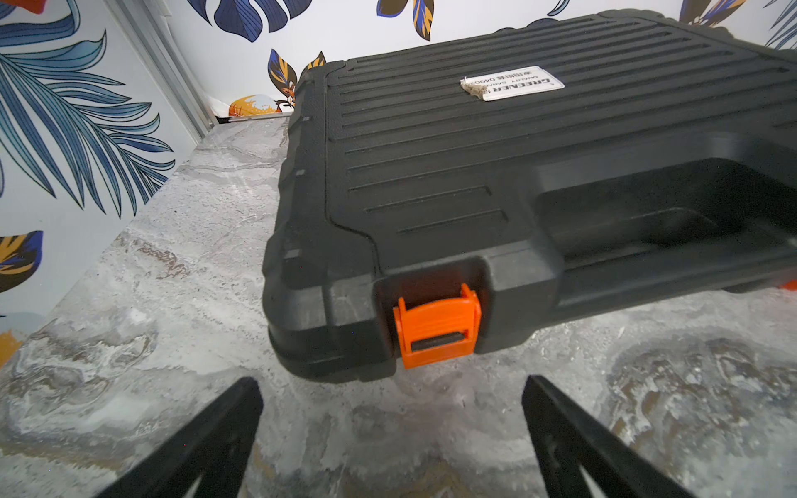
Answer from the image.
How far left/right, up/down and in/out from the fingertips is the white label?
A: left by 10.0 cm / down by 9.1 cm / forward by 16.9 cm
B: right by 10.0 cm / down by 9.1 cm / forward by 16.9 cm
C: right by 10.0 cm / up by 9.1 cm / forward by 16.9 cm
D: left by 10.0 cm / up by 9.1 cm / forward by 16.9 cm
C
